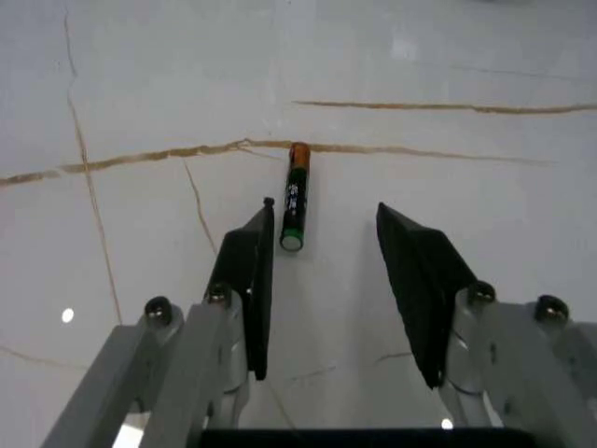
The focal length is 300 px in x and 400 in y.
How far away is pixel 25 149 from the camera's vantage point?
0.467 ft

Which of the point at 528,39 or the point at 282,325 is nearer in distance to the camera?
the point at 282,325

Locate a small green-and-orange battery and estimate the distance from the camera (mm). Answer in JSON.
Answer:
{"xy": [295, 196], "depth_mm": 123}

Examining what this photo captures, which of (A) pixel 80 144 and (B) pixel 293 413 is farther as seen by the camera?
(A) pixel 80 144

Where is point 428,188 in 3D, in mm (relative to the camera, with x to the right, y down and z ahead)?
(61, -12, 137)

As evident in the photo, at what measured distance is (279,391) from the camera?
0.311ft

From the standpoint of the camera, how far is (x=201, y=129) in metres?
0.153

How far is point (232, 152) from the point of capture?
145mm

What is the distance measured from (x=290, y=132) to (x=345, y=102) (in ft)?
0.119

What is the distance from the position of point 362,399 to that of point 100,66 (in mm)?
194

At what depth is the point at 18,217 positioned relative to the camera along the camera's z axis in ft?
0.406

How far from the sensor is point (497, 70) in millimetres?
185

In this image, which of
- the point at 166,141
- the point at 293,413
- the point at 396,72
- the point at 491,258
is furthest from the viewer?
the point at 396,72

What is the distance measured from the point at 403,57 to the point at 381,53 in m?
0.014

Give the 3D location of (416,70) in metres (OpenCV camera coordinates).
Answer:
(0.074, -0.070, 0.183)

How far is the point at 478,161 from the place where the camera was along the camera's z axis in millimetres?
147

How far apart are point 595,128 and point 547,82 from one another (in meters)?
0.034

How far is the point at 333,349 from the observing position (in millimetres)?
101
